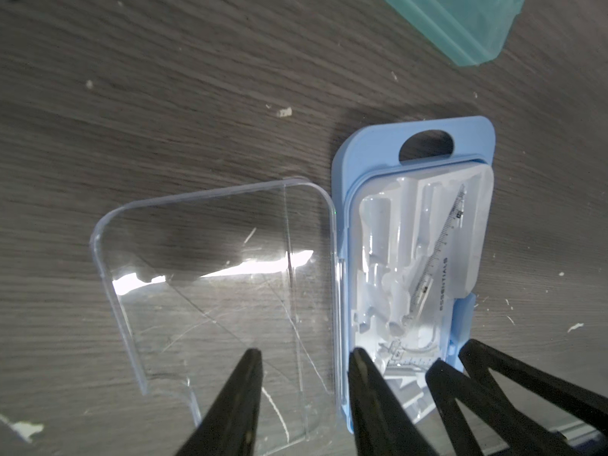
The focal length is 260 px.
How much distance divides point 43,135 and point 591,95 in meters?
0.338

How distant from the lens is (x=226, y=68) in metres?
0.102

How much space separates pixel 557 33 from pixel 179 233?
0.844 feet

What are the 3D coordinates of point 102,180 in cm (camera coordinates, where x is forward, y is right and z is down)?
(9.7, -7.9, -1.7)

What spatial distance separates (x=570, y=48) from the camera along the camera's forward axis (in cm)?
17.5

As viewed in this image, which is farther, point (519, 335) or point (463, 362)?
point (519, 335)

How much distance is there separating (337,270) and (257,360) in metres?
0.064

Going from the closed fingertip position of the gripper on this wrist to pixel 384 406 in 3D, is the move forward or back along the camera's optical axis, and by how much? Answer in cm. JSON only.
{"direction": "back", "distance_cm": 2.8}

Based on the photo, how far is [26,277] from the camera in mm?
97

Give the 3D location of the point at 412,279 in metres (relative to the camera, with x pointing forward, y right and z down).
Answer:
(0.149, 0.063, 0.028)

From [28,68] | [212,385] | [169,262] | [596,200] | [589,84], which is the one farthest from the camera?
[596,200]

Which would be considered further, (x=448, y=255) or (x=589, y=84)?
(x=589, y=84)

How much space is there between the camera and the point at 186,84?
9.8 cm

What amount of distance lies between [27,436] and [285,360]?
0.404 feet

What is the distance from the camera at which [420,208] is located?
0.433ft

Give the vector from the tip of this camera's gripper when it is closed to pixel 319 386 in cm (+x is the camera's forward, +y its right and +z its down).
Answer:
(8.1, 1.2, 5.3)

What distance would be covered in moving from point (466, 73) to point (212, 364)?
0.211 metres

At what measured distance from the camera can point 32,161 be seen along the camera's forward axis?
88 mm

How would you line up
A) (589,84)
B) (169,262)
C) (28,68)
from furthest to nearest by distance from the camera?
(589,84)
(169,262)
(28,68)

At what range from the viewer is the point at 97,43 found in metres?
0.085

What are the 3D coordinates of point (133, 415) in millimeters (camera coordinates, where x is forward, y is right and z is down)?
(132, -88, 91)

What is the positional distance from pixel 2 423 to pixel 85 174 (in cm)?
11.0

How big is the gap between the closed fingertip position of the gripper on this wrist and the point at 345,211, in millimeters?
64

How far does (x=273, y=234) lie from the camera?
5.19 inches

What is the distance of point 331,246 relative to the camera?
14.6 cm

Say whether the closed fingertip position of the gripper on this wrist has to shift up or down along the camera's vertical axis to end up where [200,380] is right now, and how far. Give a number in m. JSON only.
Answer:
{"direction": "down", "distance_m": 0.030}

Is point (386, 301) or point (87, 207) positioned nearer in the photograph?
point (87, 207)
